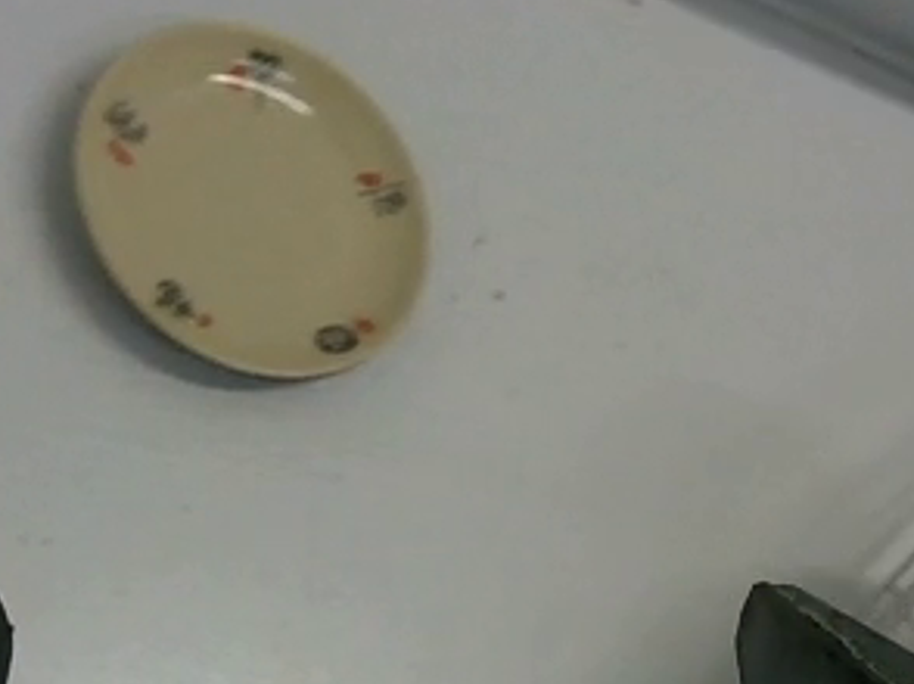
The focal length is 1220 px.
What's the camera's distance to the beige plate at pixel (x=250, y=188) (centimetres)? 48.3 cm.
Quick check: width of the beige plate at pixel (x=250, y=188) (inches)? 5.8 in.
